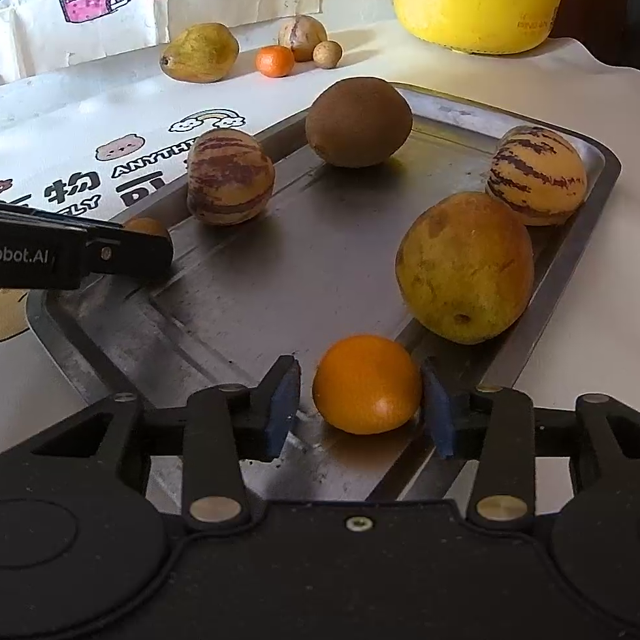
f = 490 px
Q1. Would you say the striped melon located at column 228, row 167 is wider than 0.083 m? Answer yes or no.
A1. No.

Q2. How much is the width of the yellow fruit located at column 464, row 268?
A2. 0.052 m.

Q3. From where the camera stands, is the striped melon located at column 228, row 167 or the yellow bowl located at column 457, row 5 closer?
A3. The striped melon.

